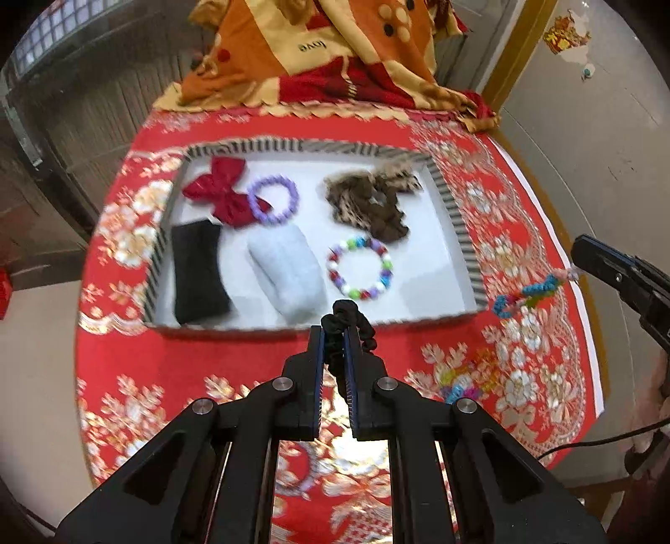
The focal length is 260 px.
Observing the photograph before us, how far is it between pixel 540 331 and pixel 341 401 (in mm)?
293

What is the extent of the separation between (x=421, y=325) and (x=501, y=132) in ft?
1.951

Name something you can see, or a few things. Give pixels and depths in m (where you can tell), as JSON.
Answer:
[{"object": "colourful bead chain", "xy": [526, 293]}, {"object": "striped tray", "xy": [293, 148], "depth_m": 0.296}, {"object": "leopard scrunchie", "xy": [372, 196], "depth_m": 0.287}, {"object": "black scrunchie", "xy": [346, 319], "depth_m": 0.127}, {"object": "red bow", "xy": [220, 188], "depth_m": 0.258}, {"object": "grey roll", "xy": [286, 274], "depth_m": 0.211}]

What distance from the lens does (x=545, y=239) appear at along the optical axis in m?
0.348

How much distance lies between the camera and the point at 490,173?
39.5 centimetres

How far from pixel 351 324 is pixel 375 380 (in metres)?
0.040

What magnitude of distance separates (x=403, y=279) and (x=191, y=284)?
8.11 inches

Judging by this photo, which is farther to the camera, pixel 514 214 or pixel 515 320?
pixel 514 214

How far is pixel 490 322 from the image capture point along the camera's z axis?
26.3cm

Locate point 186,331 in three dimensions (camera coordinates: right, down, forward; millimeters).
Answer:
(-123, 49, 191)

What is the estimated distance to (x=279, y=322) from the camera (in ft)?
0.747

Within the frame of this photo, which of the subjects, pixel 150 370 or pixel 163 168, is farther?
pixel 163 168

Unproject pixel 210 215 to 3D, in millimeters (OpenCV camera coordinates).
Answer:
(-137, -65, 264)

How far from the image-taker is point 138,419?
165 mm

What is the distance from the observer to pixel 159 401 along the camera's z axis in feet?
0.586

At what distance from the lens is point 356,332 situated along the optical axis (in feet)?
0.367

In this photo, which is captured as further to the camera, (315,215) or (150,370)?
(315,215)

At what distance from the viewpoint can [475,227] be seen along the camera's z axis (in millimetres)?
323
